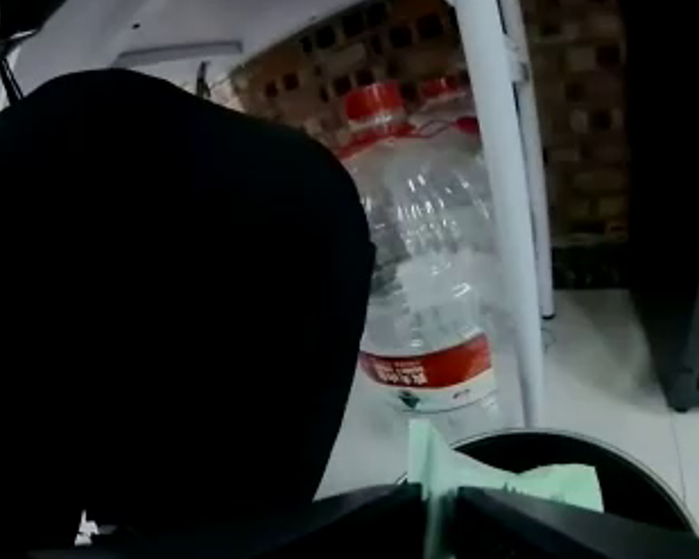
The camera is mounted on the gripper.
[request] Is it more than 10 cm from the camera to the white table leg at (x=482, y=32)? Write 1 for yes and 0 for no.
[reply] 1
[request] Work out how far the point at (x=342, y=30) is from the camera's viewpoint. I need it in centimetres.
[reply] Approximately 72.7 cm
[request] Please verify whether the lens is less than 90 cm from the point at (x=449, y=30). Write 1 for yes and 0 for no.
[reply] 1
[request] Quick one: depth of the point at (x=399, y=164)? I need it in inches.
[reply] Approximately 13.8 in
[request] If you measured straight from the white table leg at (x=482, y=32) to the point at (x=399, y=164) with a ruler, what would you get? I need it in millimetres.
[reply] Approximately 157 mm
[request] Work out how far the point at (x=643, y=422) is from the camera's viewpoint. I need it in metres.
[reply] Approximately 0.381 m
